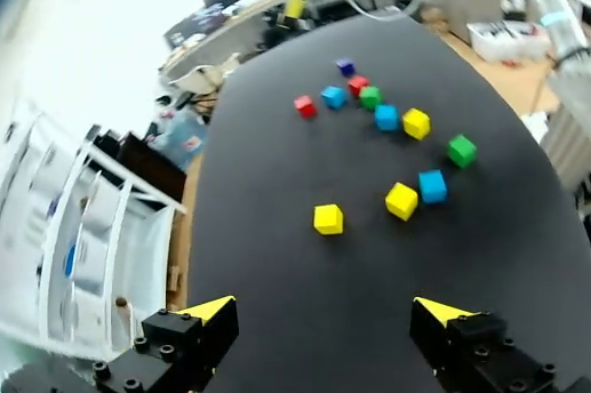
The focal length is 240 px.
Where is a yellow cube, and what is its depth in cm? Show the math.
Pixel: (401, 201)
Edges: (389, 193), (414, 208)
Apparent size = √((414 − 389)² + (208 − 193)²) = 29 px
Physical size ≈ 3.7 cm
Depth = focal length × physical size ÷ apparent size = 240 × 3.7 ÷ 29 = 30.6 cm
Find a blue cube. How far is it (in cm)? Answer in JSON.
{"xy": [432, 187], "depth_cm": 28.4}
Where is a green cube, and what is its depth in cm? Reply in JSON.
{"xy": [463, 151], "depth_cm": 28.6}
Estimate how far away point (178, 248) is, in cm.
154.6
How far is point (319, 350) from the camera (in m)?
0.278
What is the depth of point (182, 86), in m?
1.643
